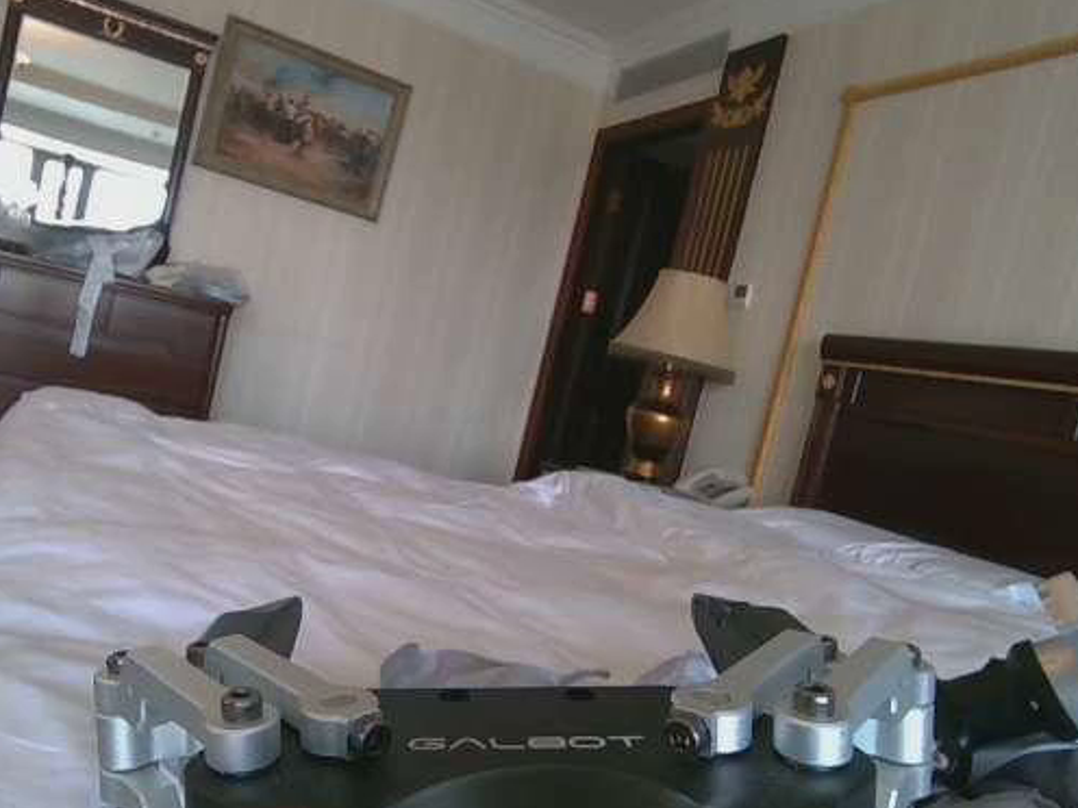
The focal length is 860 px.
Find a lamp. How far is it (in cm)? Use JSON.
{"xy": [679, 331], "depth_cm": 281.3}
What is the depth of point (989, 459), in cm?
207.5
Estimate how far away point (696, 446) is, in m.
3.11
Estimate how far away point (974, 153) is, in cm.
231.0
